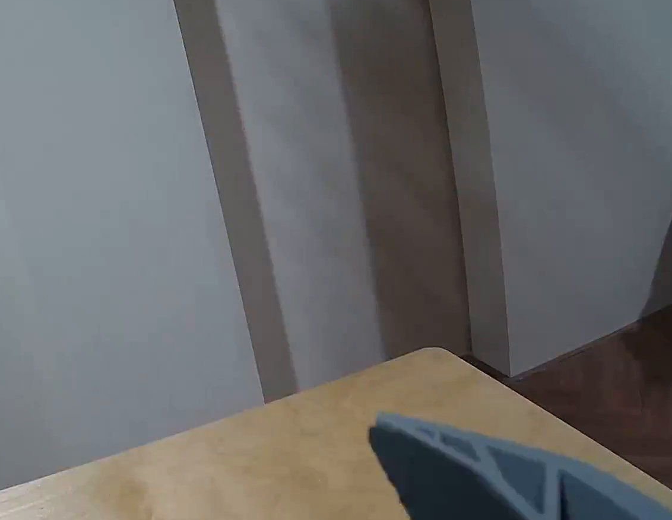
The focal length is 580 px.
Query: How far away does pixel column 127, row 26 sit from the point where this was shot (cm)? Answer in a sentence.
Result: The depth of pixel column 127, row 26 is 123.9 centimeters.
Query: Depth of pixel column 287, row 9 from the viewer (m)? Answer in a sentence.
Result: Measured from the camera, pixel column 287, row 9 is 1.604 meters away.
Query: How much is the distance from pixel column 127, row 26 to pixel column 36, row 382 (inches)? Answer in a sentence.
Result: From pixel column 127, row 26 to pixel column 36, row 382 it is 38.7 inches.
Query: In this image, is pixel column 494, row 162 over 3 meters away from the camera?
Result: No.
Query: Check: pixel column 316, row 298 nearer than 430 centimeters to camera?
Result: Yes.
